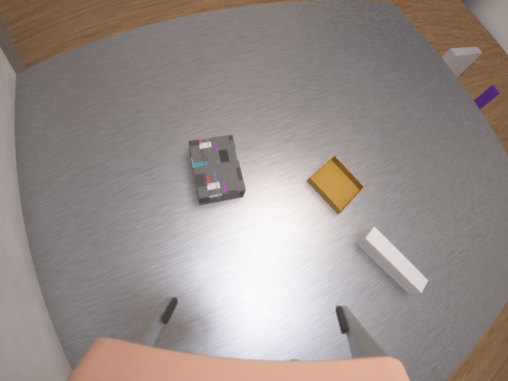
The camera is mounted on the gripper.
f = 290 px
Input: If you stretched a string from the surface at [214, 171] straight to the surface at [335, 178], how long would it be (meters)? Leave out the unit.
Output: 0.200
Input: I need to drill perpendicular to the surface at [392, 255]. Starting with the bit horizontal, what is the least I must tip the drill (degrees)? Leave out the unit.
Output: 89
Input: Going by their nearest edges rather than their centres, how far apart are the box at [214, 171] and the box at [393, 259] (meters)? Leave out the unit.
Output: 0.189
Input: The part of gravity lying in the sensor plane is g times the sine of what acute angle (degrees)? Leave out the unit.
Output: 22
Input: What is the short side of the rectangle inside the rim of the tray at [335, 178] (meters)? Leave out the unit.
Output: 0.061
